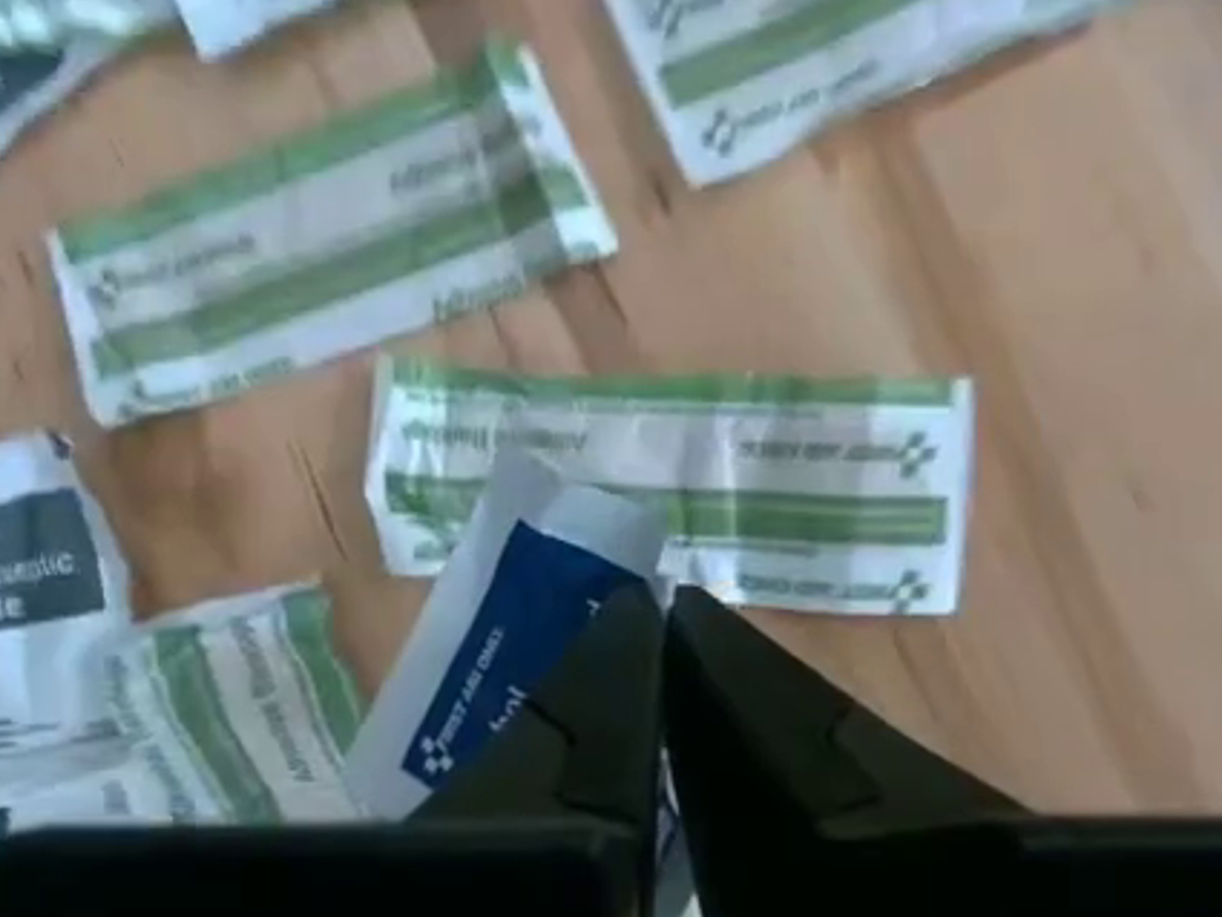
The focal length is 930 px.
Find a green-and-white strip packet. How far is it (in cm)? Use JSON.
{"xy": [395, 219], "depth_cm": 14.1}
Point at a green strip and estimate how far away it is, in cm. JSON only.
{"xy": [280, 297], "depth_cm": 14.3}
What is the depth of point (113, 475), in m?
0.14
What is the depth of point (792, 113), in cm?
13.6
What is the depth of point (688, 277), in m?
0.14
